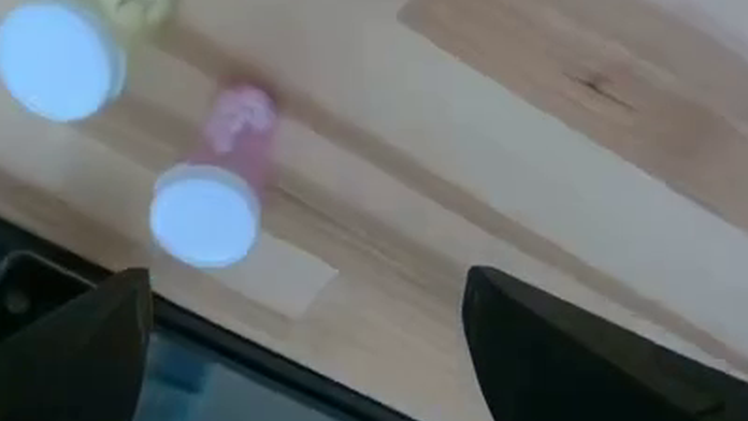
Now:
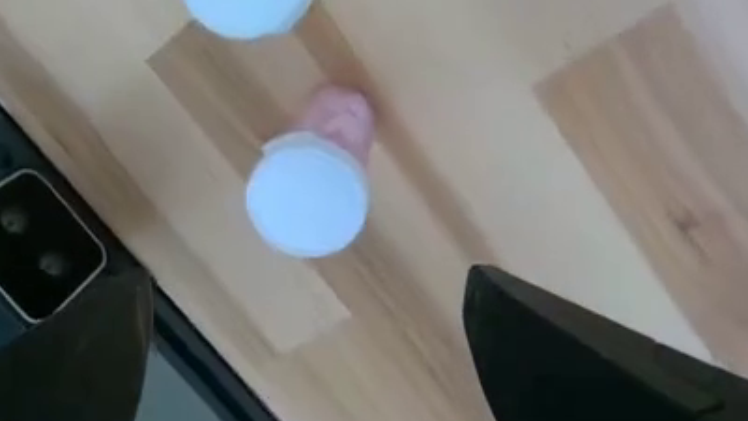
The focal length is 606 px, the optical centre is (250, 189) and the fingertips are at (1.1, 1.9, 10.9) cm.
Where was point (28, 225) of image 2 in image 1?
[30, 302]
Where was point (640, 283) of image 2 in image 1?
[585, 151]
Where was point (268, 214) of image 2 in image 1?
[179, 242]
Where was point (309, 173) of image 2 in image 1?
[192, 203]
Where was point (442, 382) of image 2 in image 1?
[437, 293]
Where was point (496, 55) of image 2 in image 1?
[351, 3]
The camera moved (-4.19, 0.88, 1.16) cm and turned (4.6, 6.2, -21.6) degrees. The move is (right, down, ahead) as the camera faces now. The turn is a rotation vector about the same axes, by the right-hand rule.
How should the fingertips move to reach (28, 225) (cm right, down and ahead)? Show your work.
In image 1: (30, 302)
Lens distortion: small
Corrected for the turn = (30, 302) rotated by (-4.6, -6.2, 21.6) degrees = (-87, 251)
Shift in x = -87 - 28 = -115 px
Pixels from centre = -87 - 250 = -337 px
Depth = (focal length · move right - pixels from centre · move ahead) / shift = (606 · (-4.19) - (-337) · 1.16) / (-115) = (-2539.14 - (-390.92)) / (-115) = -2148.22 / (-115) = 18.7 cm
Right of the camera = (x - centre x) · depth / focal length = (28 - 250) · 18.7 / 606 = -6.9 cm
Down from the camera = (y - centre y) · depth / focal length = (225 - 189) · 18.7 / 606 = 1.1 cm
Offset = (right, down, depth) - fingertips = (-6.9, 1.1, 18.7) - (1.1, 1.9, 10.9) = (-8.0, -0.8, 7.8) cm
Between the fingers? no
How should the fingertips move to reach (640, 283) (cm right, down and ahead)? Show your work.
In image 1: (585, 151)
Lens distortion: small
Corrected for the turn = (585, 151) rotated by (-4.6, -6.2, 21.6) degrees = (489, 308)
Shift in x = 489 - 640 = -151 px
Pixels from centre = 489 - 250 = 239 px
Depth = (focal length · move right - pixels from centre · move ahead) / shift = (606 · (-4.19) - 239 · 1.16) / (-151) = (-2539.14 - 277.24) / (-151) = -2816.38 / (-151) = 18.7 cm
Right of the camera ≈ 12.2 cm
Down from the camera ≈ 2.9 cm
Offset = (right, down, depth) - fingertips = (12.2, 2.9, 18.7) - (1.1, 1.9, 10.9) = (11.1, 1.0, 7.8) cm
Between the fingers? no
